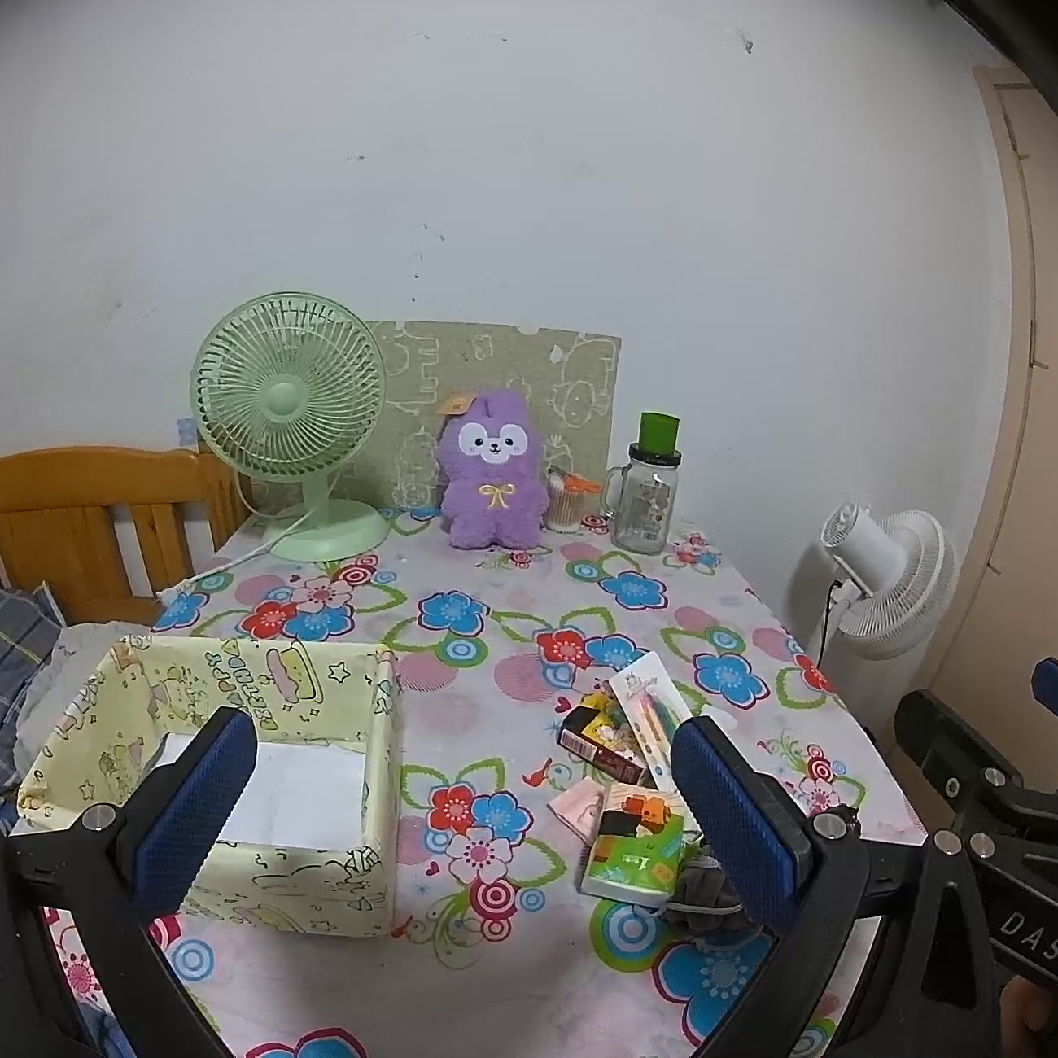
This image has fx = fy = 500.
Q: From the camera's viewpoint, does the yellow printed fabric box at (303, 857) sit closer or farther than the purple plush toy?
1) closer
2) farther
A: 1
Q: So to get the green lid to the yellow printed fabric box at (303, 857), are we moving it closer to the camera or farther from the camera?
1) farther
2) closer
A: 2
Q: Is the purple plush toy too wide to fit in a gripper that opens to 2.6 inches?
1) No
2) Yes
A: 2
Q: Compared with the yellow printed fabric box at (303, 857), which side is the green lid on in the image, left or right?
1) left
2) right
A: 2
